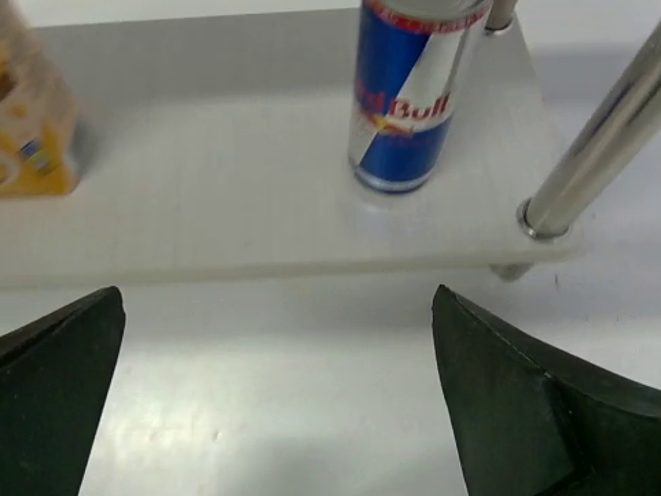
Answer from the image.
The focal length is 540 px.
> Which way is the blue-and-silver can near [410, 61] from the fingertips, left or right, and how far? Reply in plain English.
Approximately 5.1 centimeters right.
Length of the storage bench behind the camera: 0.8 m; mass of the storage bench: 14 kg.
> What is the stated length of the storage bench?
The stated length of the storage bench is 0.8 m.
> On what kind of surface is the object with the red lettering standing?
It is standing on a white shelf-like surface.
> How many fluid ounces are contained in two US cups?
Two US cups contain 16 US fluid ounces.
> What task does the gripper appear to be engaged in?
Possibly approaching an item to grasp it
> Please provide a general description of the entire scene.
A blue and silver Red Bull can stands on a white shelf-like surface, with part of a yellow and orange package at the left edge. Metal posts are visible on the right side. Two dark gripper fingers extend into the view from the lower left and lower right.
